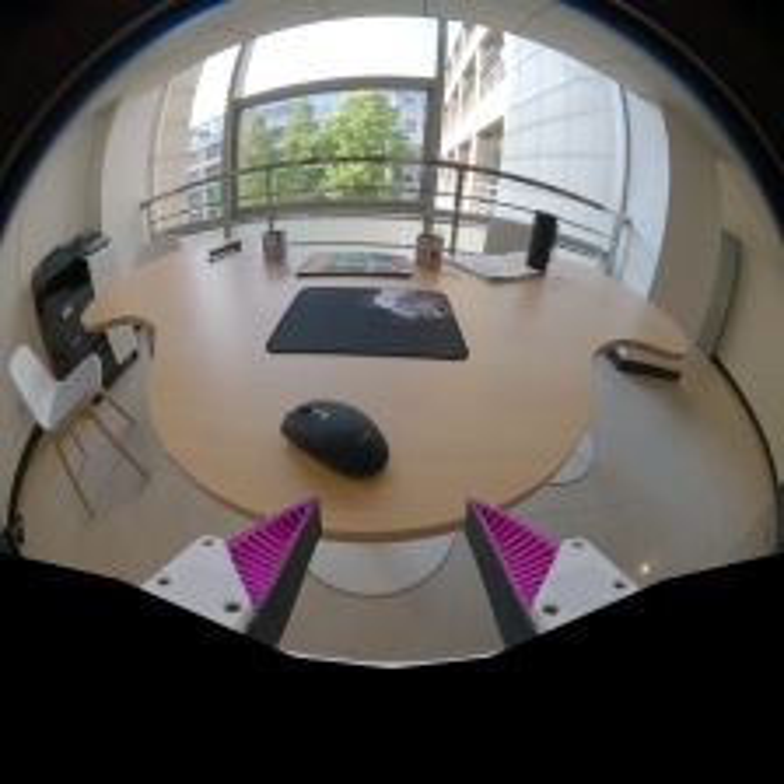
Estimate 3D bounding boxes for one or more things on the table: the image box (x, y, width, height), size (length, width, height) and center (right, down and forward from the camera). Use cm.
1. black computer mouse: [280, 399, 108, 81], [9.9, 5.2, 3.6], [-5.2, 4.4, 27.6] cm

